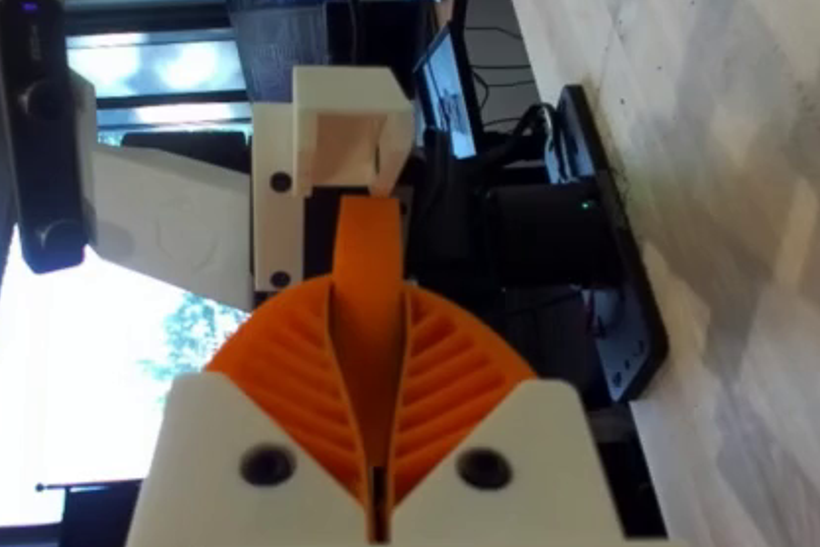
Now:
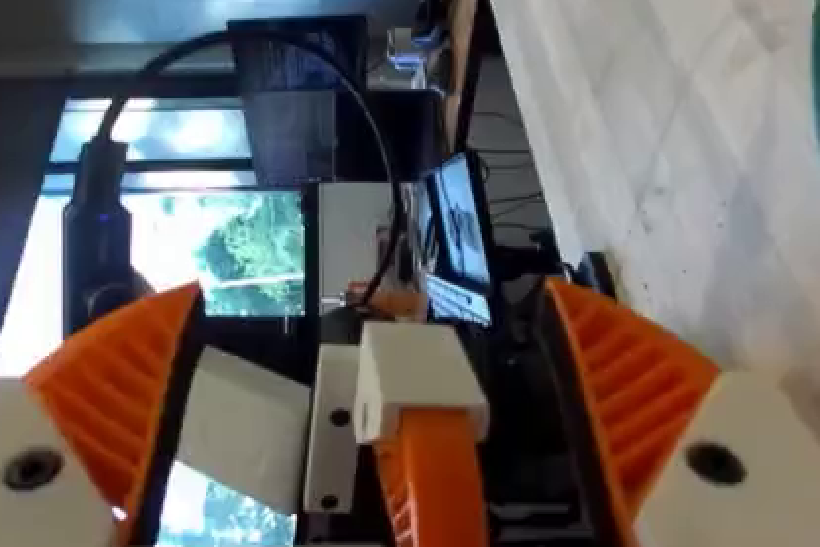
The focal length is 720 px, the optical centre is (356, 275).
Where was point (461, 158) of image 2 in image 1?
[446, 37]
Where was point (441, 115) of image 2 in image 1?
[435, 19]
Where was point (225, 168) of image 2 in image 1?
[220, 100]
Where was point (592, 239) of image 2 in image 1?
[571, 72]
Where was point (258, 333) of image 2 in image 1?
[207, 140]
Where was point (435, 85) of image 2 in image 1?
out of view
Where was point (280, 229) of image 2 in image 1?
hidden
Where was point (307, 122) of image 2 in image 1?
[298, 40]
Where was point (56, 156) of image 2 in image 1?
hidden
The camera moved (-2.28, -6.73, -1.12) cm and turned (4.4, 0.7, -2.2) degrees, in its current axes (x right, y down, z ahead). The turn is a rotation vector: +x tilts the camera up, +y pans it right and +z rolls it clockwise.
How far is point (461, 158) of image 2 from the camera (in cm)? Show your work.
Match in image 1: (446, 37)
Lens distortion: small
With the camera's turn undone = (446, 37) rotated by (-4.4, -0.7, 2.2) degrees = (443, 101)
Shift in y = 101 - 158 = -57 px
Pixels from centre = 101 - 275 = -174 px
Depth = (focal length · move down - pixels from centre · move ahead) / shift = (720 · (-6.73) - (-174) · (-1.12)) / (-57) = (-4845.6 - 194.88) / (-57) = -5040.48 / (-57) = 88.4 cm
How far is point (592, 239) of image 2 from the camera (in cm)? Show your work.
Match in image 1: (571, 72)
Lens distortion: small
With the camera's turn undone = (571, 72) rotated by (-4.4, -0.7, 2.2) degrees = (564, 139)
Shift in y = 139 - 239 = -100 px
Pixels from centre = 139 - 275 = -136 px
Depth = (focal length · move down - pixels from centre · move ahead) / shift = (720 · (-6.73) - (-136) · (-1.12)) / (-100) = (-4845.6 - 152.32) / (-100) = -4997.92 / (-100) = 50.0 cm
